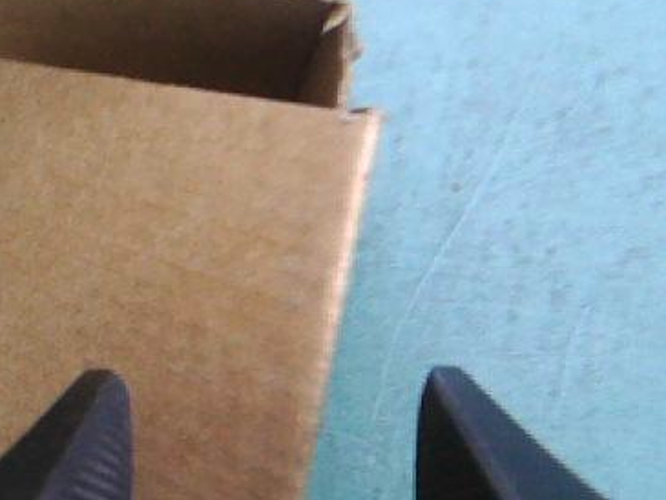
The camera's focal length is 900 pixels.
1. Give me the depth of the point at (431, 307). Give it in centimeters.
About 25.3 centimeters.
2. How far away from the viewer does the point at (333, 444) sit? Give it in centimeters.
About 25.3 centimeters.
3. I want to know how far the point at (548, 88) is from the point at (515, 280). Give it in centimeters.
About 5.3 centimeters.
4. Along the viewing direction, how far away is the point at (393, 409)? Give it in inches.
About 10.0 inches.
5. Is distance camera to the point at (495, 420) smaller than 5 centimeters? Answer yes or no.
No.
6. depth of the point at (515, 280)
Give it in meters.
About 0.254 meters.
